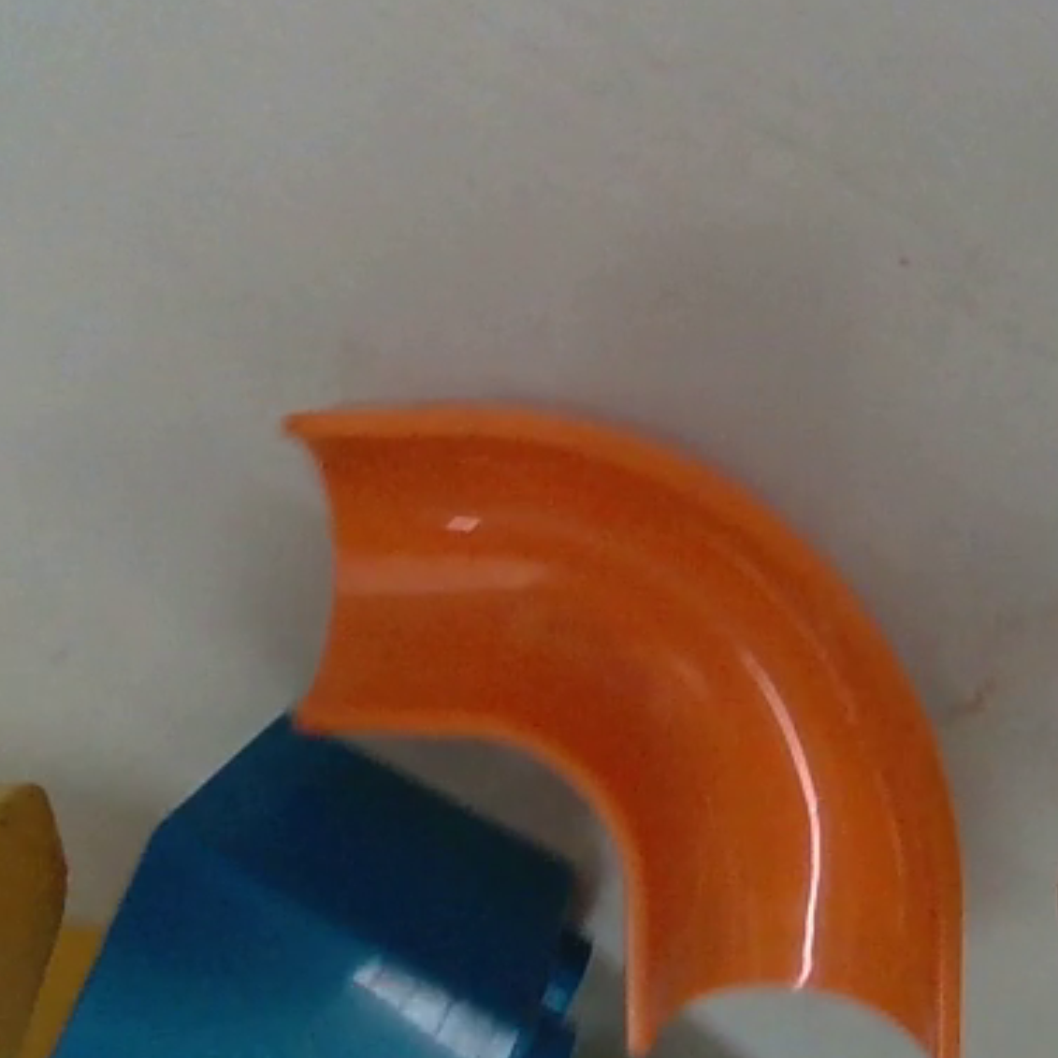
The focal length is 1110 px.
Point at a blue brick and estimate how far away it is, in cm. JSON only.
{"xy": [318, 938], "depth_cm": 9.6}
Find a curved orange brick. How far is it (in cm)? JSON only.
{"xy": [641, 674], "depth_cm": 10.7}
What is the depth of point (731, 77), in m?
0.114
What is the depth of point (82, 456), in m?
0.129
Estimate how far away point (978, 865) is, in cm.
11.8
